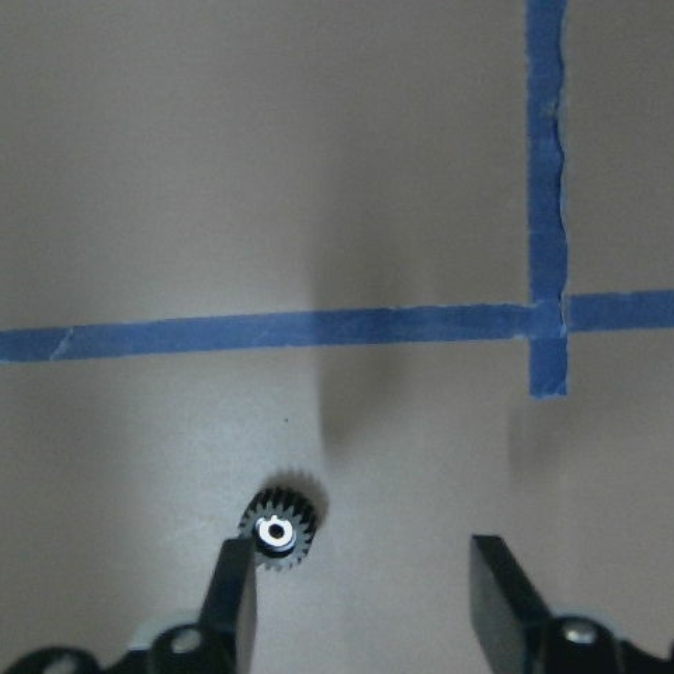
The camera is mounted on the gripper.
(1) How much reach is still needed along the approach axis to get level with the thin black gear at (287, 504)? Reply in plain English.
Solution: Along the gripper's pointing direction, the thin black gear at (287, 504) lies ahead of the fingertips by 32mm.
(2) Compared with the jaws, is the thin black gear at (287, 504) on the left or the right? Reply in plain English.
Solution: With respect to the fingers, the thin black gear at (287, 504) is located on the left.
(3) What vertical offset, in the gripper frame, lies between the thin black gear at (287, 504) and the gripper's approach axis? Reply in plain English.
Solution: In the wrist view, the vertical jog that puts the tool tip in line with the thin black gear at (287, 504) is 5mm up.
